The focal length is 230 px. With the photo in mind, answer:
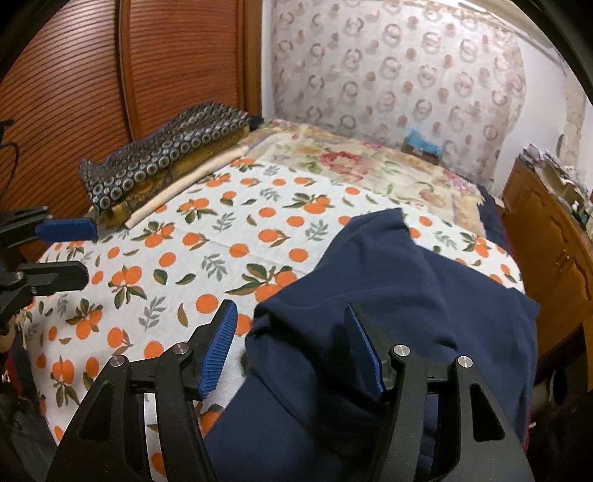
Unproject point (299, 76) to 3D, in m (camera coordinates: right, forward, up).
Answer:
(0.084, 1.664, 1.523)

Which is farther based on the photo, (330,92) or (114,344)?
(330,92)

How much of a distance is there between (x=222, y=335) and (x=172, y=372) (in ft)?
0.11

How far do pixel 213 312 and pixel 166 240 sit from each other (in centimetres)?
11.6

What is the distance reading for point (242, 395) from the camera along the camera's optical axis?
0.388 feet

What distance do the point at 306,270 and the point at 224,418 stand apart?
14.5 cm

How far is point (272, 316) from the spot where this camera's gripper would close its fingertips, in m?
0.02

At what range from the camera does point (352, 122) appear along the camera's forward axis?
1746 millimetres

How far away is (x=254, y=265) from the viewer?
21.5 centimetres

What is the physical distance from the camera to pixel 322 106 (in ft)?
5.80

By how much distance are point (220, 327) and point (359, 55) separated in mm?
2072

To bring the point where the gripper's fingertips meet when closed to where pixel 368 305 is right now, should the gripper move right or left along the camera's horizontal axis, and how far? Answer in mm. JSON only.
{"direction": "right", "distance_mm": 49}

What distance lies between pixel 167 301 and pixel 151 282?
33 millimetres

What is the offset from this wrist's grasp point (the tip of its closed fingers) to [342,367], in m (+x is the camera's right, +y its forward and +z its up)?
(0.028, -0.018, -0.031)

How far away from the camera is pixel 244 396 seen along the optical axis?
0.12 metres

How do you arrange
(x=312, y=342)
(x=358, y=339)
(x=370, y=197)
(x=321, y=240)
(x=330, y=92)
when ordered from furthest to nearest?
(x=330, y=92)
(x=370, y=197)
(x=321, y=240)
(x=312, y=342)
(x=358, y=339)

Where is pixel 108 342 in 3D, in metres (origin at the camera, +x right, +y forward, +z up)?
(-0.168, 0.148, -0.089)

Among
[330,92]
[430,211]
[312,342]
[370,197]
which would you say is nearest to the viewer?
[312,342]

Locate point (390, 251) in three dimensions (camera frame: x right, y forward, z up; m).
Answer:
(0.079, 0.169, -0.005)

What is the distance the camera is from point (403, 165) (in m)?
1.03

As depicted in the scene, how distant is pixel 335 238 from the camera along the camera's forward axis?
0.724ft

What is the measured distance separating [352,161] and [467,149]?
123.7 cm

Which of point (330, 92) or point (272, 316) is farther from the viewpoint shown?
point (330, 92)

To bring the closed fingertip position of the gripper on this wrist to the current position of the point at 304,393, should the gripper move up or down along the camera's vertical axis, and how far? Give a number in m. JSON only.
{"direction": "down", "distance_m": 0.051}

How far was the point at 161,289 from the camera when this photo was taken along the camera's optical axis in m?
0.19

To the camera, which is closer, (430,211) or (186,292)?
(186,292)

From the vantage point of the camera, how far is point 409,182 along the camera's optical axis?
3.006 ft
